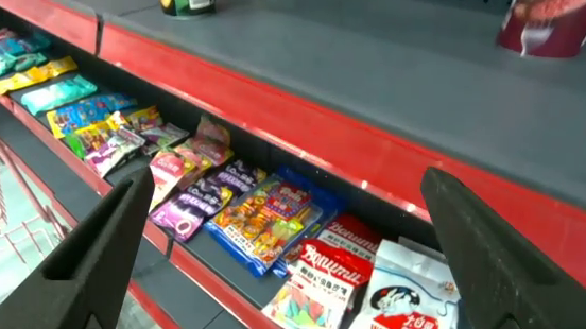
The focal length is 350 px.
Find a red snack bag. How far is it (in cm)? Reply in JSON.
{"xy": [308, 304], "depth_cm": 54.5}
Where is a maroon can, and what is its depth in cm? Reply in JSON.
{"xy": [549, 26], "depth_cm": 27.8}
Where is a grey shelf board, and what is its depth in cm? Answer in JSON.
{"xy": [398, 62], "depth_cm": 29.5}
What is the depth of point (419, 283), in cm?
53.8
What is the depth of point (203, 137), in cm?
90.3
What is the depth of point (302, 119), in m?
0.249
